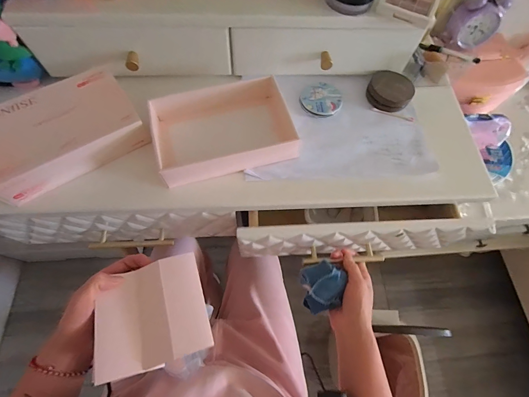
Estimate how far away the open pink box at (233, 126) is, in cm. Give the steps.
Opposite edges: (153, 147), (290, 115)
Real span ≈ 21.0 cm
Span in the image = sqrt((290 - 153)^2 + (147 - 115)^2) = 141 px
Focal length ≈ 280 px
Distance = focal length * real span / span in the image = 280 * 21.0 / 141 = 41.7 cm
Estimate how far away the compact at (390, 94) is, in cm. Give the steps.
Opposite edges: (366, 91), (415, 91)
Real span ≈ 8.4 cm
Span in the image = 415 - 366 = 49 px
Distance = focal length * real span / span in the image = 280 * 8.4 / 49 = 48.0 cm
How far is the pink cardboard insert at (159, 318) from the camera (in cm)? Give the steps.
Opposite edges: (93, 346), (208, 313)
Real span ≈ 14.2 cm
Span in the image = sqrt((208 - 93)^2 + (346 - 313)^2) = 120 px
Distance = focal length * real span / span in the image = 280 * 14.2 / 120 = 33.1 cm
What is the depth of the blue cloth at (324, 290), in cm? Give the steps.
Opposite edges: (324, 259), (324, 311)
Real span ≈ 8.0 cm
Span in the image = 311 - 259 = 52 px
Distance = focal length * real span / span in the image = 280 * 8.0 / 52 = 43.1 cm
